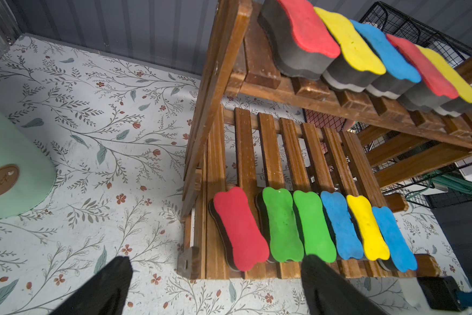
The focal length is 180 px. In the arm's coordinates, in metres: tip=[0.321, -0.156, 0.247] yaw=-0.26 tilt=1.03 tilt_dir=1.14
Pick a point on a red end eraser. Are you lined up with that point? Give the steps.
Red end eraser: pixel (313, 38)
Spot straight below the gripper: (191, 269)
Offset right in the picture ≈ 0.052 m
Offset up in the picture ≈ 0.118 m
Picture right, in the arm's axes = (cos(yaw), sin(yaw)) = (cos(-0.26), sin(-0.26)) = (0.966, -0.257)
Picture up, in the arm's axes = (-sin(yaw), cos(yaw)) = (0.257, 0.966)
Move = offset right * picture right + offset up * picture up = 0.052 * (0.966, -0.257) + 0.118 * (0.257, 0.966) = (0.081, 0.101) m
Goal = tip + move = (0.321, -0.156) + (0.081, 0.101) = (0.402, -0.055) m
Length of the move = sqrt(0.081^2 + 0.101^2) = 0.129 m
Lined up (within 0.02 m)? 0.129 >= 0.02, so no
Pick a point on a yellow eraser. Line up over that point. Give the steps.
Yellow eraser: pixel (376, 248)
Spot straight below the gripper: (191, 269)
Offset right in the picture ≈ 0.203 m
Offset up in the picture ≈ 0.019 m
Picture right, in the arm's axes = (cos(yaw), sin(yaw)) = (cos(-0.26), sin(-0.26)) = (0.966, -0.257)
Picture up, in the arm's axes = (-sin(yaw), cos(yaw)) = (0.257, 0.966)
Move = offset right * picture right + offset up * picture up = 0.203 * (0.966, -0.257) + 0.019 * (0.257, 0.966) = (0.201, -0.034) m
Goal = tip + move = (0.321, -0.156) + (0.201, -0.034) = (0.522, -0.190) m
Length of the move = sqrt(0.201^2 + (-0.034)^2) = 0.204 m
Lined up to begin with (within 0.02 m)? 0.204 >= 0.02, so no
